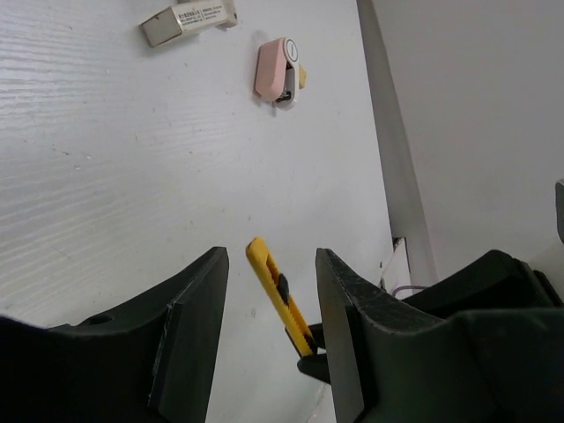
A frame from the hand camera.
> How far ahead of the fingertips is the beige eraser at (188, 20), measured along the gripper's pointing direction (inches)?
5.8 in.
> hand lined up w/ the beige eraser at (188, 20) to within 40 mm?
no
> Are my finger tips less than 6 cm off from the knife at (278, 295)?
yes
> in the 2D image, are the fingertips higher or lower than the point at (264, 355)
Higher.
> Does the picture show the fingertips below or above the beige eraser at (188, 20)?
Below.
